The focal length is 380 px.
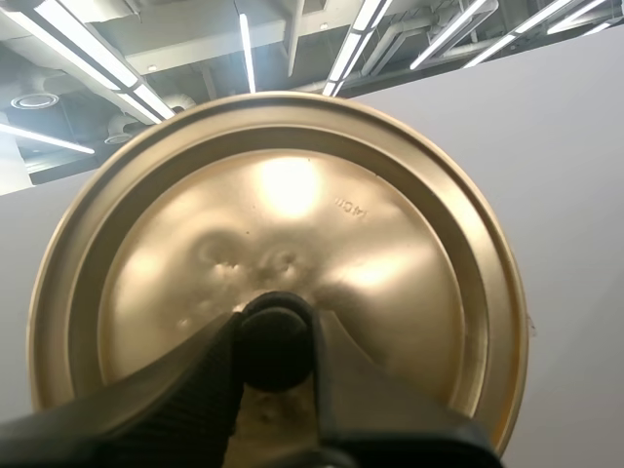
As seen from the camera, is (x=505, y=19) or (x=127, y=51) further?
(x=505, y=19)

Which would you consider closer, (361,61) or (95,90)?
(95,90)

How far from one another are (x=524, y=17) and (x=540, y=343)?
196.62 inches

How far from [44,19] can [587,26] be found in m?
5.315

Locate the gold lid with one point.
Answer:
(293,214)

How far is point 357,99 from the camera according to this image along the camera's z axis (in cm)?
46.5

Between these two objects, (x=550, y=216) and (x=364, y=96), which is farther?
(x=550, y=216)

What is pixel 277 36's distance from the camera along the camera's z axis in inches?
127.45

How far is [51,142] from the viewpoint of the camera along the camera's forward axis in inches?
121.78

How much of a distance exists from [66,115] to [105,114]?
30.2 cm

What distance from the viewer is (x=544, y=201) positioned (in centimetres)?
50.8

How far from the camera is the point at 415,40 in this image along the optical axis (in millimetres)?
3851

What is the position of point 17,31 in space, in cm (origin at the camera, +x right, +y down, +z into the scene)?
(-173.8, -116.0, 217.0)

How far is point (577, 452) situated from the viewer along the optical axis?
0.547 metres

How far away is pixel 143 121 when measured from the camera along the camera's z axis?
3.289 metres

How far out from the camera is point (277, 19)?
3.050 m

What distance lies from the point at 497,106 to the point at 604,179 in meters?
0.187

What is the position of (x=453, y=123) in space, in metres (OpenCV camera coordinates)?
(0.172, -0.140, 0.483)
